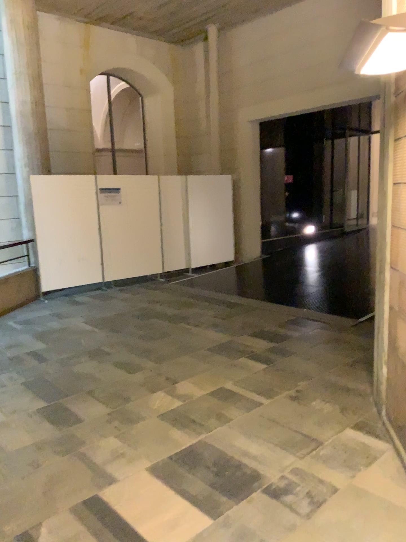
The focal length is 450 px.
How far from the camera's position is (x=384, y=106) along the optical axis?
2.96 meters

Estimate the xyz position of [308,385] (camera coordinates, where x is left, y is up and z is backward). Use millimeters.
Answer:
(-843, -931, -3602)

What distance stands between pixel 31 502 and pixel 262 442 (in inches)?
53.6

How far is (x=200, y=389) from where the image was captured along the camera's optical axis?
11.9 ft

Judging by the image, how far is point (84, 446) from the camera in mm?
2859

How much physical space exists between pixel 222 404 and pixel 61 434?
1.15m

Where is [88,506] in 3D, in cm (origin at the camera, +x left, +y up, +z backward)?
(59, -122, -231)

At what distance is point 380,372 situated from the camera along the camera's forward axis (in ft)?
9.74

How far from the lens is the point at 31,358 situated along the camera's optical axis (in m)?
4.42

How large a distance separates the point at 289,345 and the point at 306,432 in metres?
1.66

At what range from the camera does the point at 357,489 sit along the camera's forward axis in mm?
2367

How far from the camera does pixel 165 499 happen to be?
2.33 m

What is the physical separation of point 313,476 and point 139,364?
6.92 ft

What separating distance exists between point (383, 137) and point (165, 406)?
7.97 feet

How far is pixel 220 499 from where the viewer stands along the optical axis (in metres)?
2.31

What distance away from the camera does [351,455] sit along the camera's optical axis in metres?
2.66

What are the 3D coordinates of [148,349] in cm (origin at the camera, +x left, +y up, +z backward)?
(57, -81, -457)
